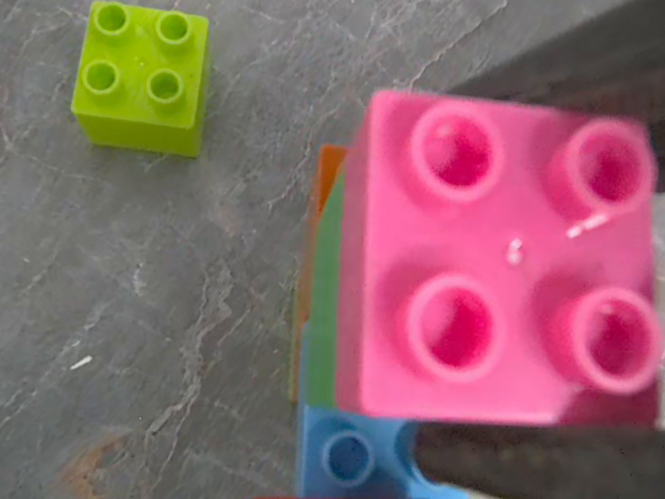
breadth of the green brick near x=143, y=70 - 3.3 centimetres
depth to the green brick near x=143, y=70 - 17.0 centimetres
